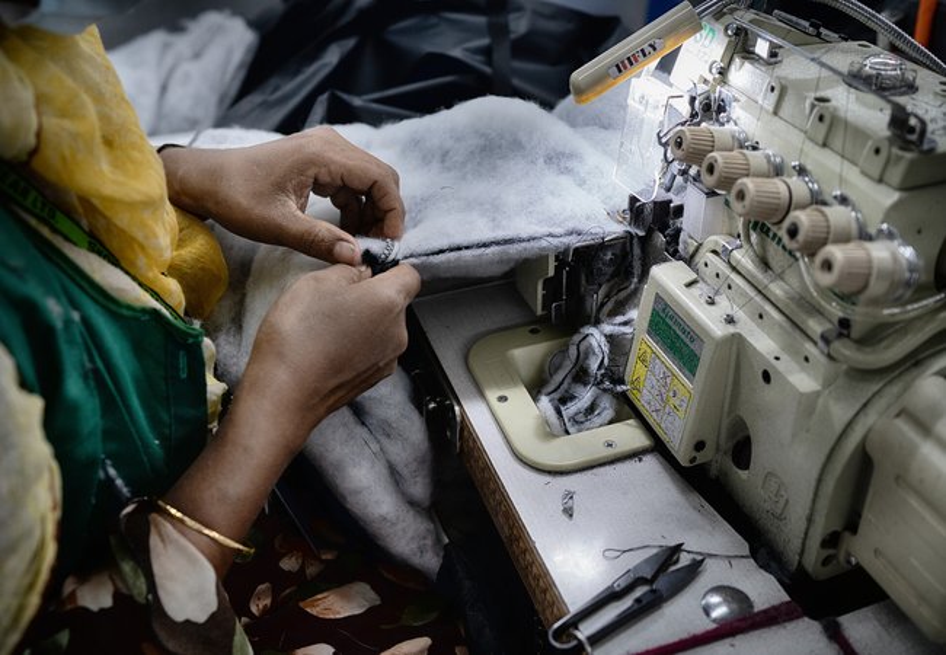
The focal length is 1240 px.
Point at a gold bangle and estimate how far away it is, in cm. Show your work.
Position in the image: (204, 530)
Endpoints: (154, 501), (252, 555)
Span in pixels = √((252 − 154)² + (555 − 501)²) = 112 px
Real span ≈ 6.2 cm
Depth = focal length × real span / span in pixels = 1240 × 6.2 / 112 = 68.6 cm
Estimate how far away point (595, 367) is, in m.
0.84
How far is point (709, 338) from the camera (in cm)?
71.9
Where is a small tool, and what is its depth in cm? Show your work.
Position in the image: (625, 587)
Endpoints: (550, 642), (702, 558)
Span in pixels = √((702 − 550)² + (642 − 558)²) = 174 px
Real span ≈ 9.8 cm
Depth = focal length × real span / span in pixels = 1240 × 9.8 / 174 = 69.8 cm
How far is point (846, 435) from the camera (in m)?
0.67
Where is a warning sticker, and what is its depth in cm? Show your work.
Position in the image: (660, 392)
Endpoints: (641, 339), (678, 447)
Span in pixels = √((678 − 641)² + (447 − 339)²) = 114 px
Real span ≈ 7.1 cm
Depth = focal length × real span / span in pixels = 1240 × 7.1 / 114 = 77.2 cm
